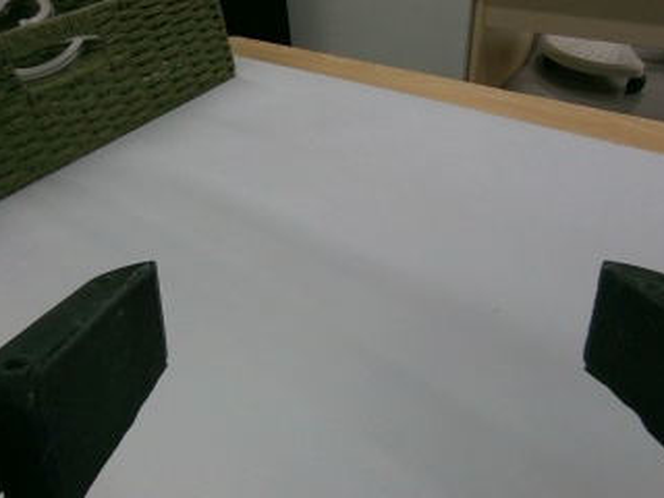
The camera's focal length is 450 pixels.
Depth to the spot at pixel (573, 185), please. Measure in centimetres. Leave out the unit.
34.1

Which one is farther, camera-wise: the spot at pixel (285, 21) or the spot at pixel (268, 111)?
spot at pixel (285, 21)

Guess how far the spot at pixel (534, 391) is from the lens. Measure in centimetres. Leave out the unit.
22.9

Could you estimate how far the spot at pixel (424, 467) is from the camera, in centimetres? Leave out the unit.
20.8

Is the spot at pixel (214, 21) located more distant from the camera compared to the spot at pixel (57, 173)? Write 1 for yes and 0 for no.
1

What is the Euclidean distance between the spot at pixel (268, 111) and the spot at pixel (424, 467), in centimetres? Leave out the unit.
38.8

